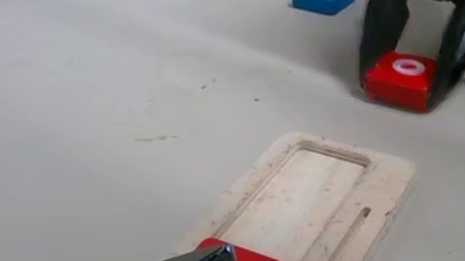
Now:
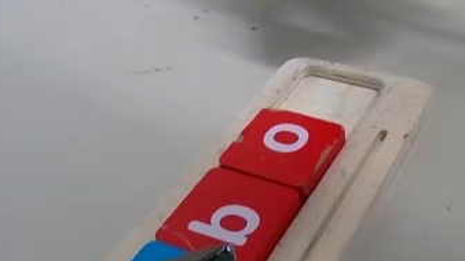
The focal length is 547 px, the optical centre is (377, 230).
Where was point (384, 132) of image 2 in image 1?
[367, 209]
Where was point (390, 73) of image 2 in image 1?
[377, 150]
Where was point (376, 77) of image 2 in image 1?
[363, 153]
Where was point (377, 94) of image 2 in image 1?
[364, 170]
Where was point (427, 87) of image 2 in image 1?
[413, 165]
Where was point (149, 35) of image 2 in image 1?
[157, 102]
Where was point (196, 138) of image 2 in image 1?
[192, 207]
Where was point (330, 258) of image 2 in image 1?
out of view
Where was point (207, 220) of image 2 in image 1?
out of view
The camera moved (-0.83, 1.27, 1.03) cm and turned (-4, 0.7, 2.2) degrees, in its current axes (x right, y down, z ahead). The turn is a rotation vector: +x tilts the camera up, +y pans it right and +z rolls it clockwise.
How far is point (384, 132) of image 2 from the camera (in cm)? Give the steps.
In image 1: (367, 209)
Lens distortion: small
With the camera's turn undone = (367, 209) rotated by (4, -0.7, -2.2) degrees = (359, 171)
Disparity in y = 171 - 132 = 39 px
Pixels from centre = 171 - 230 = -59 px
Depth = (focal length × move down - pixels from centre × move ahead) / disparity = (547 × 1.27 - (-59) × 1.03) / 39 = (694.69 - (-60.77)) / 39 = 755.46 / 39 = 19.4 cm
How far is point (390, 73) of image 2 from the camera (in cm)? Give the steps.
In image 1: (377, 150)
Lens distortion: small
With the camera's turn undone = (377, 150) rotated by (4, -0.7, -2.2) degrees = (366, 111)
Disparity in y = 111 - 73 = 38 px
Pixels from centre = 111 - 230 = -119 px
Depth = (focal length × move down - pixels from centre × move ahead) / disparity = (547 × 1.27 - (-119) × 1.03) / 38 = (694.69 - (-122.57)) / 38 = 817.26 / 38 = 21.5 cm
